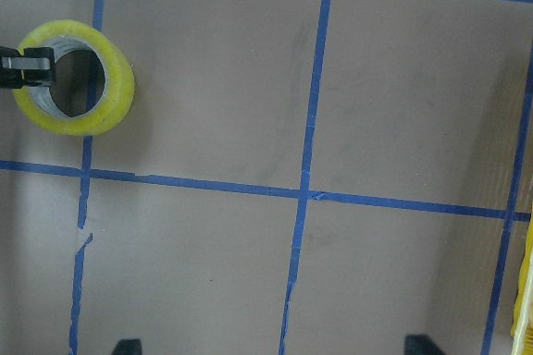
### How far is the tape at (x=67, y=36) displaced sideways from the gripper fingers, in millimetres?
183 millimetres left, more or less.

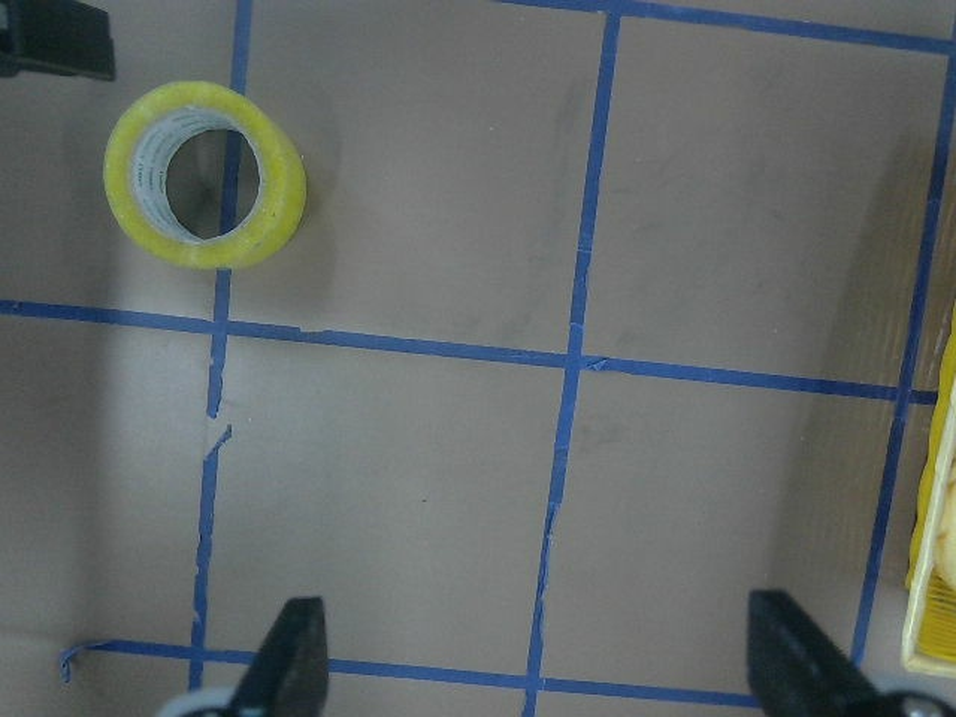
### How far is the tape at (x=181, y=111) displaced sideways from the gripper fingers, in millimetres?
197 millimetres left, more or less.

